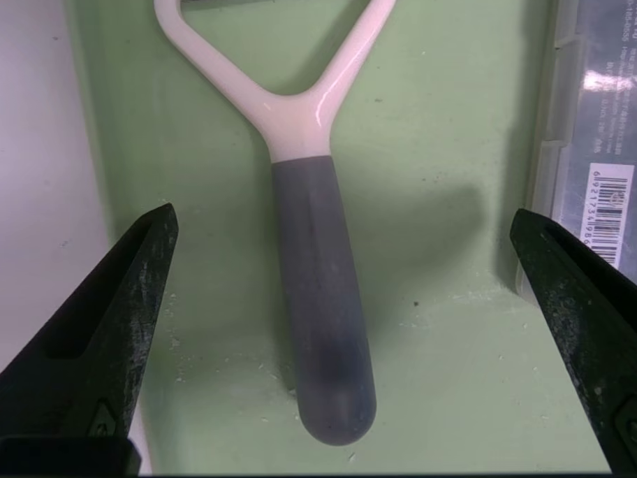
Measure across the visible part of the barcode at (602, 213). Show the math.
True size ≈ 1.3 cm
Opposite edges: (583, 210), (626, 217)
Apparent size = √((626 − 583)² + (217 − 210)²) = 44 px
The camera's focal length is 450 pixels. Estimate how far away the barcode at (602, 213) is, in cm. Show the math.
Depth = focal length × true size / apparent size = 450 × 1.3 / 44 = 13.3 cm
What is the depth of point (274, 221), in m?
0.140
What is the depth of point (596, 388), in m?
0.087
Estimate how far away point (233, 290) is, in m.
0.143
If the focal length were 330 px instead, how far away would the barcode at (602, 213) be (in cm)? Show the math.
Depth = focal length × true size / apparent size = 330 × 1.3 / 44 = 9.8 cm
